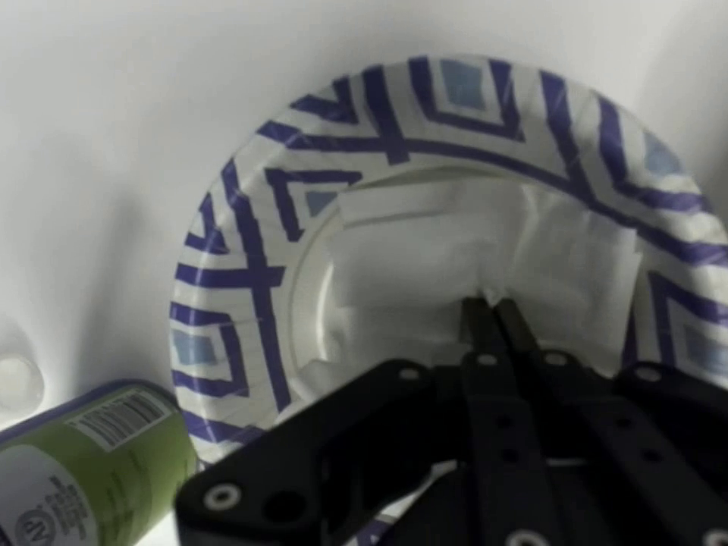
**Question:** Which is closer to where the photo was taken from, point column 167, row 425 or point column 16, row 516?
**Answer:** point column 16, row 516

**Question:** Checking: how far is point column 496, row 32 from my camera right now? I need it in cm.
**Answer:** approximately 16.8 centimetres

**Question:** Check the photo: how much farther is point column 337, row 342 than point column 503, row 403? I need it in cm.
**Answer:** approximately 8.1 centimetres

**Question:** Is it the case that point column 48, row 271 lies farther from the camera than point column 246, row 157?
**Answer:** yes

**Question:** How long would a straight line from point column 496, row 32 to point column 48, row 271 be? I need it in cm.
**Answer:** approximately 17.7 centimetres

